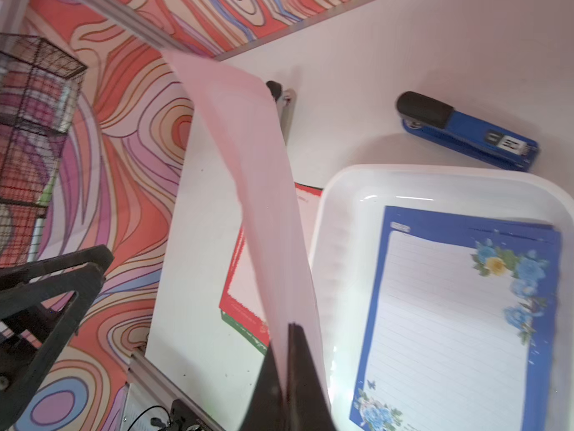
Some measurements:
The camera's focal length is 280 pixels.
<question>Would cropping away the right half of this picture keep the stapler in view?</question>
<answer>no</answer>
<question>If I poke the blue-bordered sheets on its left side, will it slide toward the centre of the photo?</question>
<answer>no</answer>
